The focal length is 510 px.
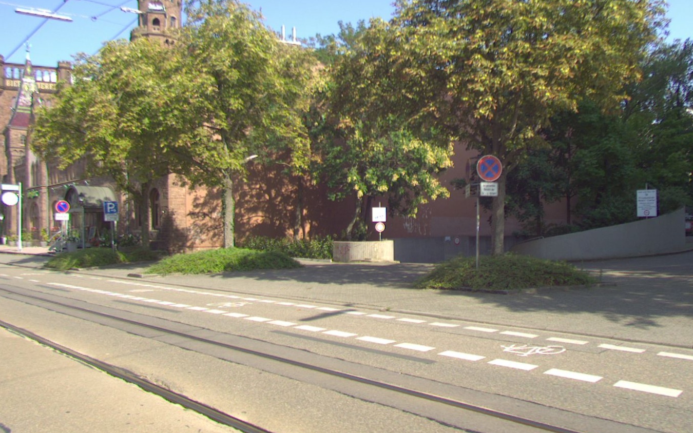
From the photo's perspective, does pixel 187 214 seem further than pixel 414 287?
Yes

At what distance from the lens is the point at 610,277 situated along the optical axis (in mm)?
14104

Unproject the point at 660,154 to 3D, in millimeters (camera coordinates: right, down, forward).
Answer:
(22216, -4284, 34735)

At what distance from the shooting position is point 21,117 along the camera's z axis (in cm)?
5615

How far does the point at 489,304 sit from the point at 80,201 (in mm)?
30959

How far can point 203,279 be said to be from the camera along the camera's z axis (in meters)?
18.4

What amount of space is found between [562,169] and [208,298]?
2251cm

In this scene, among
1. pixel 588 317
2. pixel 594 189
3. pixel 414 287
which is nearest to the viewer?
pixel 588 317

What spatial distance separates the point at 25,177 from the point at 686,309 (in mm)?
57991

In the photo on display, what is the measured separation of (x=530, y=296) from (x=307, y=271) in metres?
11.1

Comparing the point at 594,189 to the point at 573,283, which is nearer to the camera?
the point at 573,283

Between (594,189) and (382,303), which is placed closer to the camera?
(382,303)

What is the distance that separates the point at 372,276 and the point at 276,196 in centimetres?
1711

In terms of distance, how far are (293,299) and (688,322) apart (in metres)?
8.05

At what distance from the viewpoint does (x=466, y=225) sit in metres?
37.3

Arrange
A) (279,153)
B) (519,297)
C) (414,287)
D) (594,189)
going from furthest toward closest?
(279,153) → (594,189) → (414,287) → (519,297)

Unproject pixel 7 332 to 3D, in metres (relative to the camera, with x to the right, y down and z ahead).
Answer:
(-5.18, 1.74, 8.26)

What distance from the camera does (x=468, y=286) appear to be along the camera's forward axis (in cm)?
1171

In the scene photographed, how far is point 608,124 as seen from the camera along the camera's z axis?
23.9 metres

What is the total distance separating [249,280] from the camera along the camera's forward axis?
17.2 m

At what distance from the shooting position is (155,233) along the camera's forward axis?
3260cm

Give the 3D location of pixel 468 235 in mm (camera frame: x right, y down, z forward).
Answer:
(9089, 1337, 37303)

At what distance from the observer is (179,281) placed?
1785 centimetres
